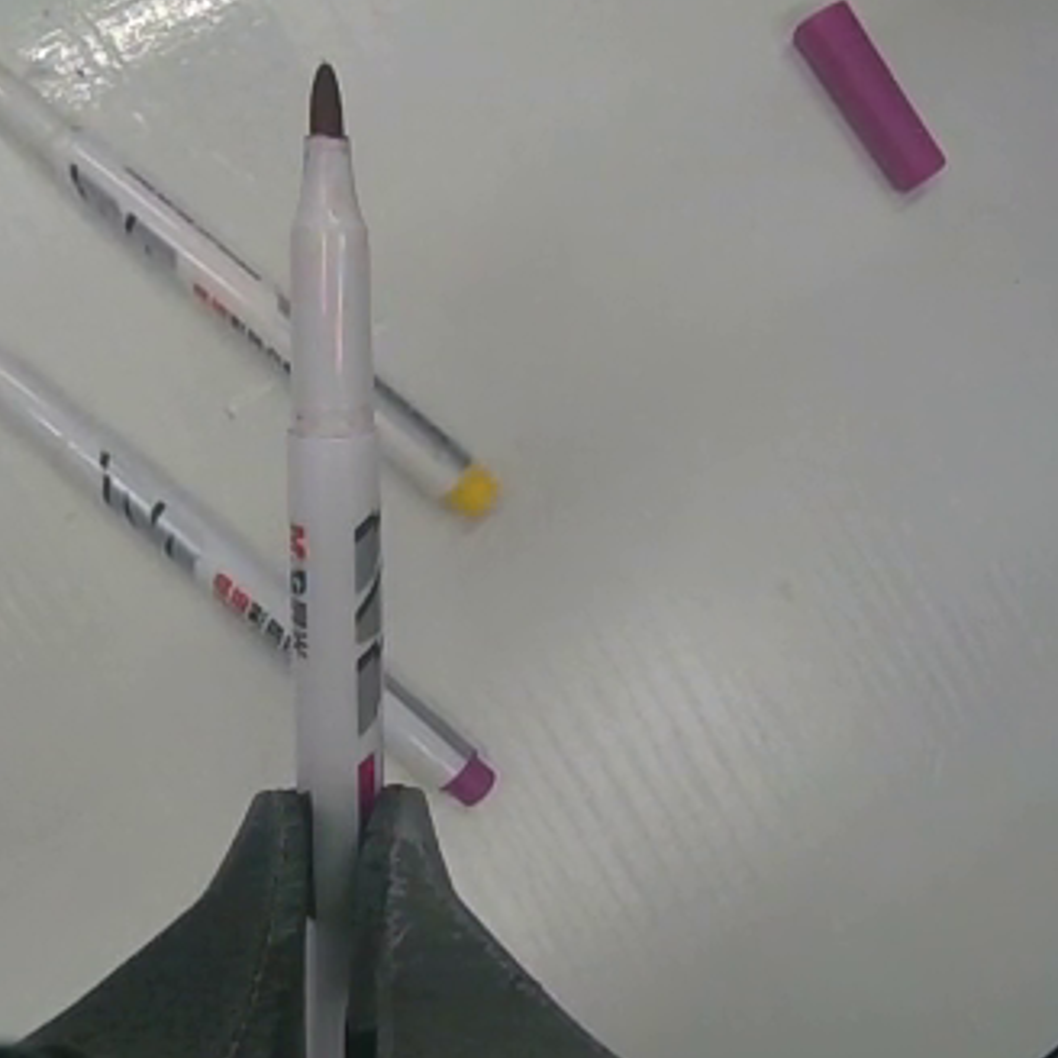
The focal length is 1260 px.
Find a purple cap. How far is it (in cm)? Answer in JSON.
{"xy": [833, 43], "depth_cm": 25.5}
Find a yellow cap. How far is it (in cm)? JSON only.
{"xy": [475, 495], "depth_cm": 24.0}
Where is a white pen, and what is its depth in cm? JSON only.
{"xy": [166, 237], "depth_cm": 22.6}
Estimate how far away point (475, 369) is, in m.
0.247
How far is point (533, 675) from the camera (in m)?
0.251
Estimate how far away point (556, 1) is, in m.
0.250
